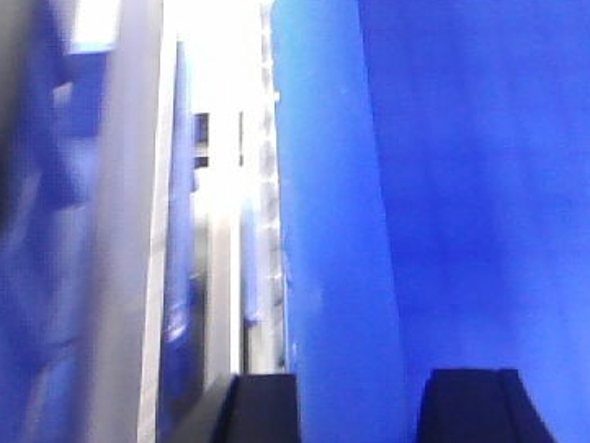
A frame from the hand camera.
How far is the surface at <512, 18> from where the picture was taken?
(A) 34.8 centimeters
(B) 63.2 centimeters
A
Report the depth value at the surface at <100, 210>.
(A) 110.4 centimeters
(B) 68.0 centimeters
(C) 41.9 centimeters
C
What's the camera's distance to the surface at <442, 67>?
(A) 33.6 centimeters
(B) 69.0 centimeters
A
